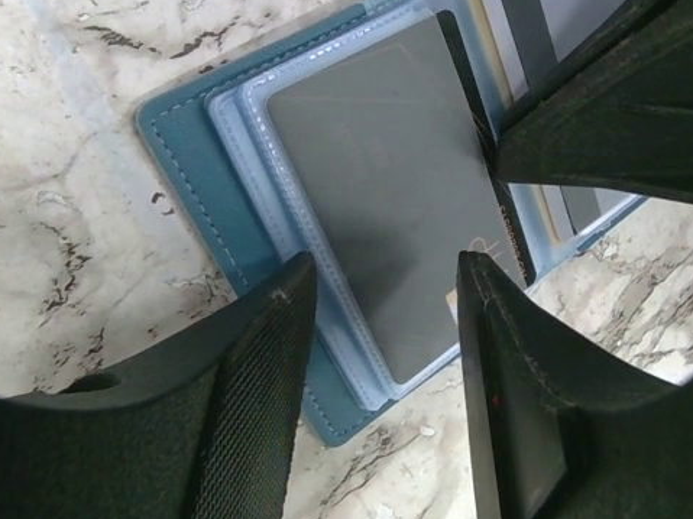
* **required lateral move for the card holder at x=217, y=142:** Left.
* **the grey credit card at x=373, y=120 sideways correction:** Left by 0.3 centimeters.
* **the grey credit card at x=373, y=120 offset from the jaw tips along pointing direction:** 3.2 centimeters.
